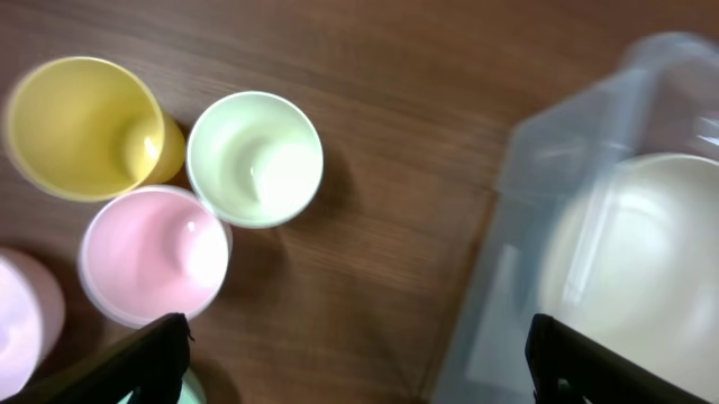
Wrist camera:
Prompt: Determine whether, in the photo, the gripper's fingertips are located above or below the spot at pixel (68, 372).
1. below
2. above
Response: 2

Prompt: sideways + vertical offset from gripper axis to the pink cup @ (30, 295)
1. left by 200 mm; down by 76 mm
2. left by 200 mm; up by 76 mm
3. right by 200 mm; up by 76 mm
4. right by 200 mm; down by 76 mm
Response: 1

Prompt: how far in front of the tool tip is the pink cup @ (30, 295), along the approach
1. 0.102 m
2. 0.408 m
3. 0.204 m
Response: 1

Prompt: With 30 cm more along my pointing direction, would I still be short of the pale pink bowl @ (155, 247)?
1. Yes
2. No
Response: 2

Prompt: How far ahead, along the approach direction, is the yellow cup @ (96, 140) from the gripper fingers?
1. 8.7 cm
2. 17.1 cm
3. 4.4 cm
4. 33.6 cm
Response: 2

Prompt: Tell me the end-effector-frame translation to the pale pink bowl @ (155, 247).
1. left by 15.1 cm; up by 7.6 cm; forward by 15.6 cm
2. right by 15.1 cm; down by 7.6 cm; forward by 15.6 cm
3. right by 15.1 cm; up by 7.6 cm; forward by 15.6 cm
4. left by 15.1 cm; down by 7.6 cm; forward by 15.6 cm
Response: 4

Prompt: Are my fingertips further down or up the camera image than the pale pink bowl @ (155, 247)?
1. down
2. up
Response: 1

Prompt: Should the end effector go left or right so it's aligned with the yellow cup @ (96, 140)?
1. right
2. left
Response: 2

